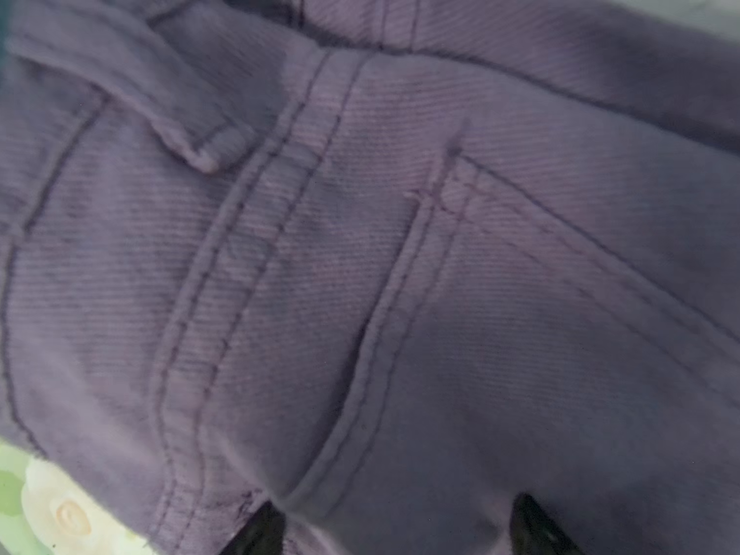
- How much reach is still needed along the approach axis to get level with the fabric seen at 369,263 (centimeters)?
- 1.3 cm
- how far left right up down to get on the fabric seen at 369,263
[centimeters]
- left: 0.5 cm, up: 6.3 cm
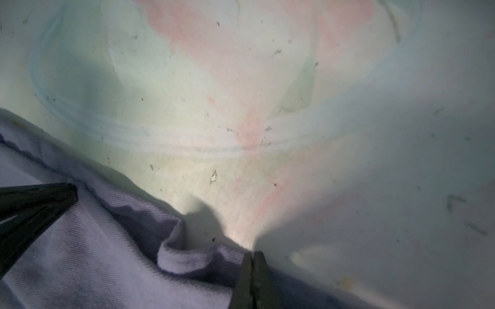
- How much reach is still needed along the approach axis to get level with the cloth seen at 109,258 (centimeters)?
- 1.8 cm
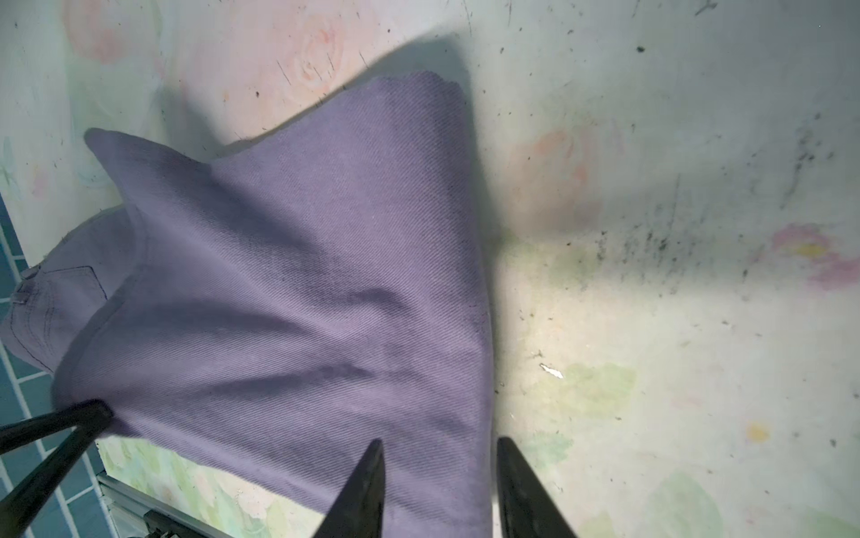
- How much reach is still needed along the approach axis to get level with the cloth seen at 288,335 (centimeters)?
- 7.5 cm
